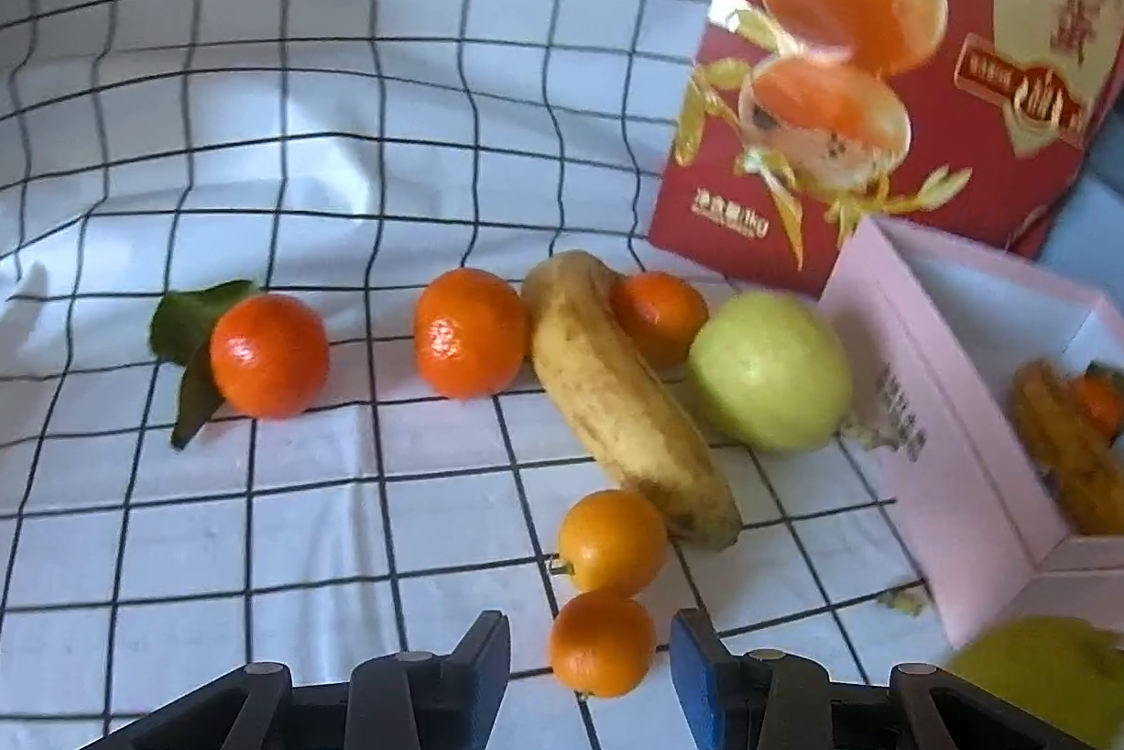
How wide should I open the fingers to get around the light green apple?
Answer:
6.3cm
What depth does the camera see the small orange at?
Answer:
17.9cm
Estimate the camera's range to the banana.
Answer:
22.7cm
Seen from the camera, which is farther off, the red printed fruit bag or the checked cloth?
Answer:
The red printed fruit bag
